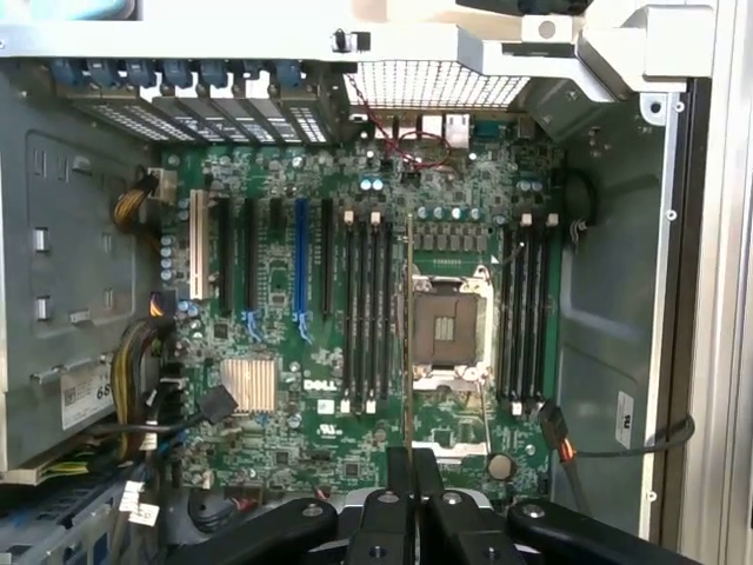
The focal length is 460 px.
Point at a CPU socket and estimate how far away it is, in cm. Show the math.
Position in the image: (453, 306)
Edge pixels: (453, 277), (453, 389)
Apparent size = 389 − 277 = 112 px
True size ≈ 9.0 cm
Distance from the camera = focal length × true size / apparent size = 460 × 9.0 / 112 = 37.0 cm
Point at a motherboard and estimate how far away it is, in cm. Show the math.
Position in the image: (286, 240)
Edge pixels: (175, 304), (556, 311)
Apparent size = √((556 − 175)² + (311 − 304)²) = 381 px
True size ≈ 30.8 cm
Distance from the camera = focal length × true size / apparent size = 460 × 30.8 / 381 = 37.2 cm
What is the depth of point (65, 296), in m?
0.28
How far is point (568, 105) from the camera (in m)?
0.26
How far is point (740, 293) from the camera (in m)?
0.21
